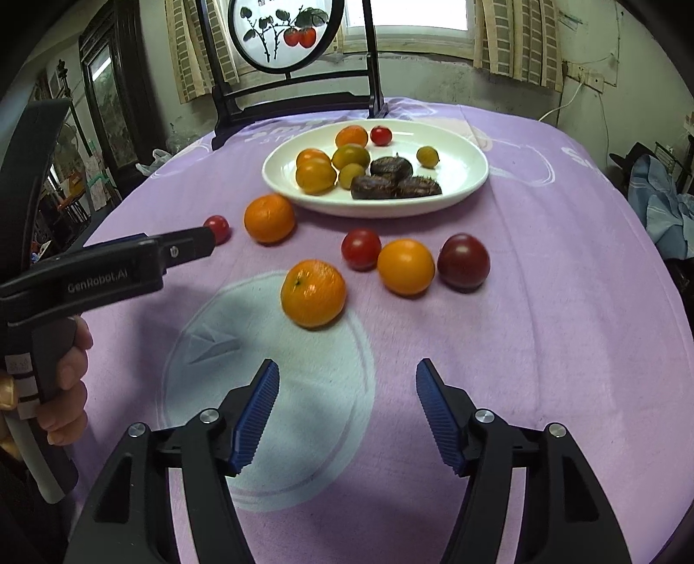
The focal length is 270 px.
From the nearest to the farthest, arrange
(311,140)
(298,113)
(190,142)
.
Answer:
(311,140) → (298,113) → (190,142)

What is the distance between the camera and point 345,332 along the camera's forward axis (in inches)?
6.73

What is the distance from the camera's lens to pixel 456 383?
14.1cm

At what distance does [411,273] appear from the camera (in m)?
0.16

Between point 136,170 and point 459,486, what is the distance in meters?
1.80

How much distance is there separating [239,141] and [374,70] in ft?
0.98

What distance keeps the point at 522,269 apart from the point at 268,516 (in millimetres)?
246

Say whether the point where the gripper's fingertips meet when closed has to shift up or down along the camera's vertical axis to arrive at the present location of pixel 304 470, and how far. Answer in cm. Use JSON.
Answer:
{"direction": "down", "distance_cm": 5.8}

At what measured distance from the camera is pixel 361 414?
0.451 ft

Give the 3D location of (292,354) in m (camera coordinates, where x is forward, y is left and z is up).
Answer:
(0.166, 0.035, -0.037)

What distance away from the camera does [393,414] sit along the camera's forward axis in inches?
5.33

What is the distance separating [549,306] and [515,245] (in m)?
0.07

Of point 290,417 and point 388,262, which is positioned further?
point 388,262

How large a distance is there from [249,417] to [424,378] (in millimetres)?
72

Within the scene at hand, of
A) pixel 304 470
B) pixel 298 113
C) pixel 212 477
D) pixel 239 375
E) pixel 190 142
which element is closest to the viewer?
pixel 212 477

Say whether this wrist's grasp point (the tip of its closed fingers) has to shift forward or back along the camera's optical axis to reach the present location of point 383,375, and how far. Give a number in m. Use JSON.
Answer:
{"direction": "forward", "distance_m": 0.021}

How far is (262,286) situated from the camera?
0.666ft

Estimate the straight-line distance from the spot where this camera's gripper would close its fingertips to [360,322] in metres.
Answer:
0.05

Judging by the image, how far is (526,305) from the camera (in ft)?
0.54

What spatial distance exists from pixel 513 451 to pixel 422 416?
0.07 m

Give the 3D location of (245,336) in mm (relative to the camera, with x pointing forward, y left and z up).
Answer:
(177, 72, -29)

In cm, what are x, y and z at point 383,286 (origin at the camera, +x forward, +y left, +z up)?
(19.0, -2.5, 0.7)

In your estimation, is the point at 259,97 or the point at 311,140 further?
the point at 259,97

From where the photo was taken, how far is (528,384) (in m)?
0.13

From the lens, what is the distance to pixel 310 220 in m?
0.25

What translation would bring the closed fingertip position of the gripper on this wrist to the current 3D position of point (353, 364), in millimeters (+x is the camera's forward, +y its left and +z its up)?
(28, -2, -5)
